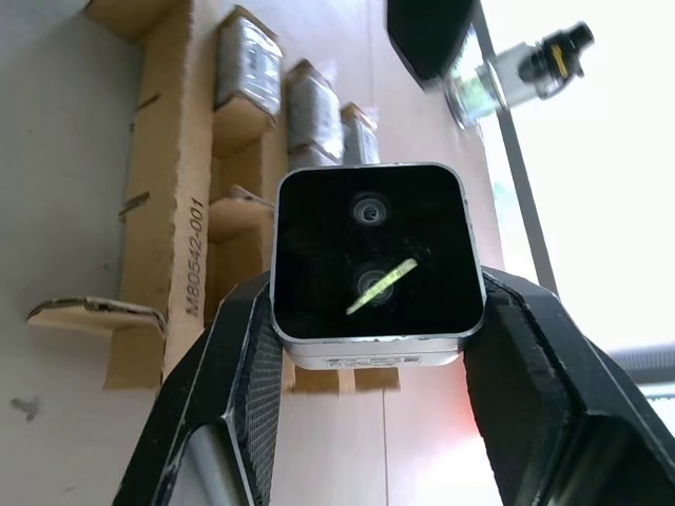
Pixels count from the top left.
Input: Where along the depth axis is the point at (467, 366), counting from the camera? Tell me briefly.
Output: Roughly 9.1 cm from the viewpoint.
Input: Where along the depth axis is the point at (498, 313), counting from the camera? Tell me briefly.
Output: Roughly 7.3 cm from the viewpoint.
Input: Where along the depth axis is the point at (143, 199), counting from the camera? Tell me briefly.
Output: Roughly 16.4 cm from the viewpoint.
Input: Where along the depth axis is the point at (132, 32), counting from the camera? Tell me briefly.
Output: Roughly 19.4 cm from the viewpoint.
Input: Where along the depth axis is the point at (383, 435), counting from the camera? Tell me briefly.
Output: Roughly 26.9 cm from the viewpoint.
